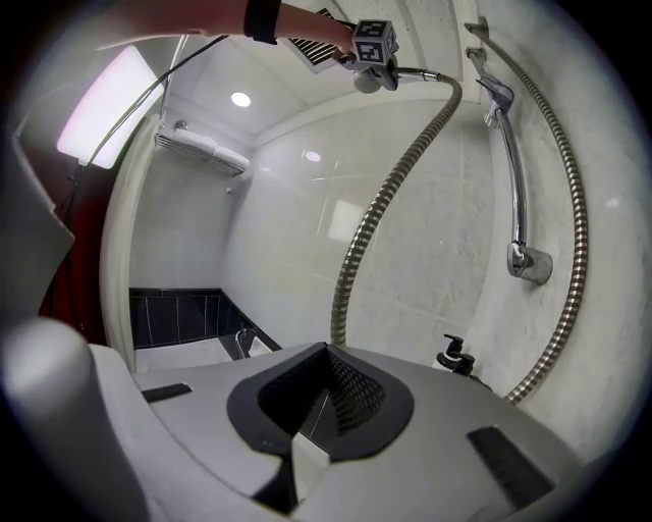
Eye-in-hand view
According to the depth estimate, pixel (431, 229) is 15.2 inches from the camera.
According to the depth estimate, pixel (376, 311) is 18.1 inches from the camera.
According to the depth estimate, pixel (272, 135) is 34.2 inches from the camera.
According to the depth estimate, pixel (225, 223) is 42.1 inches from the camera.
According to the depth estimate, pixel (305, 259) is 24.9 inches from the camera.
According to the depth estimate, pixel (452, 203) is 13.9 inches from the camera.
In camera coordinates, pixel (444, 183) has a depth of 14.3 inches.
